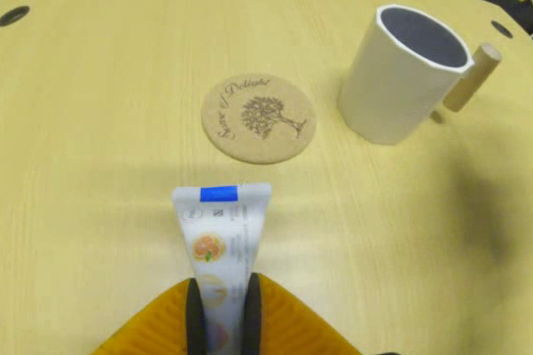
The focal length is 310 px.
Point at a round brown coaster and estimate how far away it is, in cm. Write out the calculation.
Position in the image: (256, 110)
Opposite edges: (202, 118), (314, 118)
Size in pixels = 314 - 202 = 112 px
Physical size ≈ 10.0 cm
Depth = focal length * physical size / size in pixels = 310 * 10.0 / 112 = 27.7 cm
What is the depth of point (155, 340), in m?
0.09
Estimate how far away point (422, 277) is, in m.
0.20
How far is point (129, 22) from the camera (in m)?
0.35
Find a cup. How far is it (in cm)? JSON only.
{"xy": [412, 61], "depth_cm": 17.0}
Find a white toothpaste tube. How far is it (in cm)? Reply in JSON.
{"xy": [220, 212], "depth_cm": 13.2}
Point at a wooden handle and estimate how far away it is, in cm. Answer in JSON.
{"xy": [473, 82], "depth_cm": 21.3}
